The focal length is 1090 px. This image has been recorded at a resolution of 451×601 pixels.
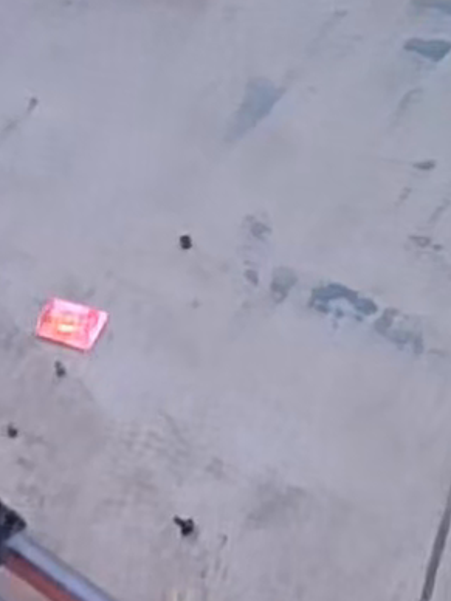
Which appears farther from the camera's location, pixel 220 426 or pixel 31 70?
pixel 31 70

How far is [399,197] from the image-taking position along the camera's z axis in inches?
48.56

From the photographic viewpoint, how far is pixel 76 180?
4.193 ft

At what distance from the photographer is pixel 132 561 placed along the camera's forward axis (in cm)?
97.2

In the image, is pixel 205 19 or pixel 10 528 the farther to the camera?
pixel 205 19

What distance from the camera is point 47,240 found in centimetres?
122.3

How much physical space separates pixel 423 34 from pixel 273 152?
0.300 meters

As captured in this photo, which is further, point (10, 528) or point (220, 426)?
point (220, 426)

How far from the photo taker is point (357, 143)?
1292 mm

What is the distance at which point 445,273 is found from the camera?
1.156 meters

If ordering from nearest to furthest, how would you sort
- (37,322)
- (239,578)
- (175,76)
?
(239,578) → (37,322) → (175,76)

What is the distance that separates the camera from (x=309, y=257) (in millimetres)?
1183

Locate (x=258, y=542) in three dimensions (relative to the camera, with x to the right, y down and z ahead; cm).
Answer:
(2.8, 21.1, 98.0)

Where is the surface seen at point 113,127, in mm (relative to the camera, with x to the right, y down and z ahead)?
(-140, -216, 1347)

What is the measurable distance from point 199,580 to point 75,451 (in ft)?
0.593

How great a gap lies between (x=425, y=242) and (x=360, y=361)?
0.177 m

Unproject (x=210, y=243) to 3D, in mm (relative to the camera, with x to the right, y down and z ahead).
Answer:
(-17, -63, 1198)

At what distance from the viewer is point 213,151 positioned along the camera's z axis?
4.259 ft

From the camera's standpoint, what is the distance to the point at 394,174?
1.256 metres

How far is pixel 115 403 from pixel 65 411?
0.049 meters

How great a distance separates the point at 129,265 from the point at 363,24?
508 millimetres

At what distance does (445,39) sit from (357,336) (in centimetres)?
50.6

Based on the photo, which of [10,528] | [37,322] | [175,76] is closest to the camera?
[10,528]
